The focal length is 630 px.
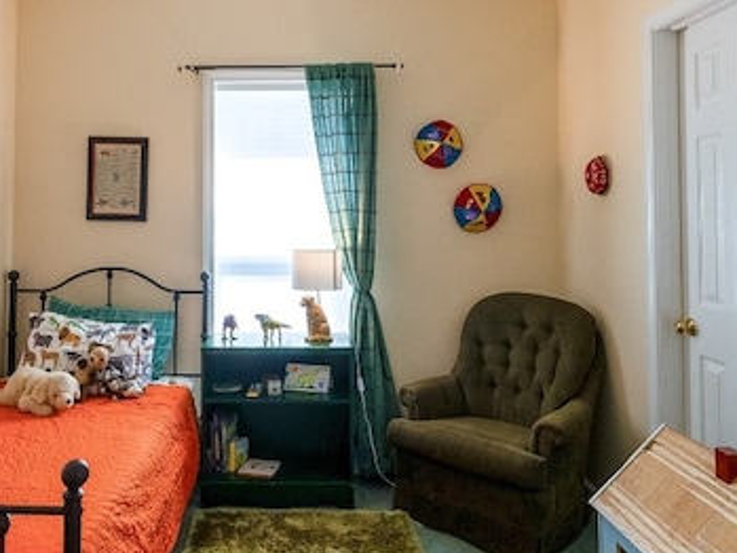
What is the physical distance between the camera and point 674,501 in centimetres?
179

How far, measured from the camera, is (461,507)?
9.41 ft

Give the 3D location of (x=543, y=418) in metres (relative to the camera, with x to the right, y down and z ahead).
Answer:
(0.70, 0.57, 2.78)

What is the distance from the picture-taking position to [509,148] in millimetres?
3583

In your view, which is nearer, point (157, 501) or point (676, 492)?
point (676, 492)

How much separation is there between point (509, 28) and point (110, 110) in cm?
230

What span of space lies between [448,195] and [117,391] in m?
2.01

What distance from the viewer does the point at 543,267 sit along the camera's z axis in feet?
12.0

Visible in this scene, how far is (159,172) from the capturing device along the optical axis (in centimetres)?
339

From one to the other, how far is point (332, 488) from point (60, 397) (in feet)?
4.40

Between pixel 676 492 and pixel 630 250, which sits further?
pixel 630 250

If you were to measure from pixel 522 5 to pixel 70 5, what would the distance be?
8.40 ft

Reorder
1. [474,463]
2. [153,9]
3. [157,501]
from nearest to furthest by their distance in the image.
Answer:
[157,501], [474,463], [153,9]

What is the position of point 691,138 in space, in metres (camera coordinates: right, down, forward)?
(1.27, -0.56, 2.66)

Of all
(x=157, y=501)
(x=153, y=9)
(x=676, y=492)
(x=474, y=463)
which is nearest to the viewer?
(x=676, y=492)

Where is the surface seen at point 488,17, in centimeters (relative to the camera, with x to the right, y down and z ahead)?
(66, -146, 352)

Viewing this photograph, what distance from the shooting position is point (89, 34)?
10.8ft

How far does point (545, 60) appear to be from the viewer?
358cm

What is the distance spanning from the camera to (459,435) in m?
2.85

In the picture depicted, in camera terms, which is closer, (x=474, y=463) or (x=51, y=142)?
(x=474, y=463)

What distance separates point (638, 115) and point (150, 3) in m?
2.57

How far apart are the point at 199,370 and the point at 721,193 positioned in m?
2.59

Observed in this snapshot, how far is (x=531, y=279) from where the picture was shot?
3.65 metres
